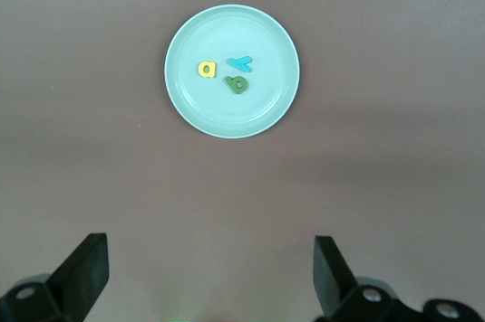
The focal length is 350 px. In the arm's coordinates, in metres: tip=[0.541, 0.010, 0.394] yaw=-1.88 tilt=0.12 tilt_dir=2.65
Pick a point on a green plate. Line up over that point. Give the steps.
Green plate: pixel (262, 102)
Spot straight below the gripper: (232, 95)
Gap right in the picture ≈ 0.046 m
Gap up in the picture ≈ -0.010 m
Picture right, in the arm's axes = (cos(yaw), sin(yaw)) = (cos(-1.88), sin(-1.88)) = (-0.304, -0.953)
Picture up, in the arm's axes = (-sin(yaw), cos(yaw)) = (0.953, -0.304)
Move = gap right × picture right + gap up × picture up = 0.046 × (-0.304, -0.953) + (-0.010) × (0.953, -0.304) = (-0.024, -0.041) m
New position = tip + move = (0.541, 0.010) + (-0.024, -0.041) = (0.517, -0.031) m
Distance to move = √((-0.024)² + (-0.041)²) = 0.048 m
Lined up to begin with (within 0.02 m)? 0.048 ≥ 0.02, so no
